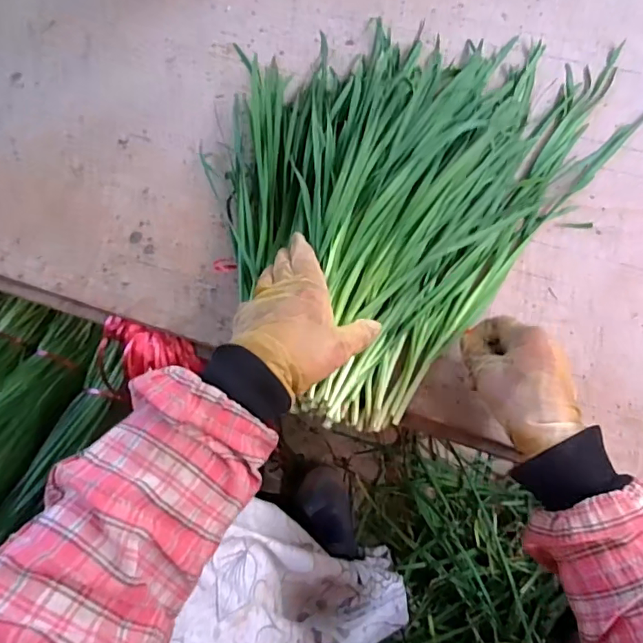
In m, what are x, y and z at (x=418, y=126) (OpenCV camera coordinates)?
(0.097, -0.194, 0.480)

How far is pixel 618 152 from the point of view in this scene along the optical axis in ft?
1.629

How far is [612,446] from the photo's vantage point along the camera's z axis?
0.398 metres

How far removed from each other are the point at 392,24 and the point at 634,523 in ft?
1.985

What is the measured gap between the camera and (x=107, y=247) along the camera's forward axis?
1.801ft

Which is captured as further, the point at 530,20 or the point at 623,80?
the point at 530,20

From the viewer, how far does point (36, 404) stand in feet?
2.109

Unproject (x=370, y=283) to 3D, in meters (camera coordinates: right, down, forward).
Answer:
(0.042, -0.032, 0.407)

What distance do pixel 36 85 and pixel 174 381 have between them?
0.554m

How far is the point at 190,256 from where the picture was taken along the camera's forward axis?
535mm

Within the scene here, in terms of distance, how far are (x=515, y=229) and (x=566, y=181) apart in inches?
3.36

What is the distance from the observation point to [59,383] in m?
0.659

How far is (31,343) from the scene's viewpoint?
700 millimetres

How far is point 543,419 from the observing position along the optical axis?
310 mm

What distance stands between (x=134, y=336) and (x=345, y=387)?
23.4cm

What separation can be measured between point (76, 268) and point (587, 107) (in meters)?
0.581

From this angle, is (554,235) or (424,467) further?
(424,467)

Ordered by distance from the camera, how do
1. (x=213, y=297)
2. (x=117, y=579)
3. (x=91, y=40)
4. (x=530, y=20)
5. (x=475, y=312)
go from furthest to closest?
(x=91, y=40) → (x=530, y=20) → (x=213, y=297) → (x=475, y=312) → (x=117, y=579)

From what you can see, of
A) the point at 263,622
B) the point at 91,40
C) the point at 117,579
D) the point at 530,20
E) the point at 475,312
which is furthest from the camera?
the point at 91,40

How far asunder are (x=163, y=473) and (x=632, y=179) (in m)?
0.511

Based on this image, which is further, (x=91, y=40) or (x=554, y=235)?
(x=91, y=40)

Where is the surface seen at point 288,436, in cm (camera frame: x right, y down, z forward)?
(-4.9, 18.4, 82.1)

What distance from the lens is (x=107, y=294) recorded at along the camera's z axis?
53.0cm
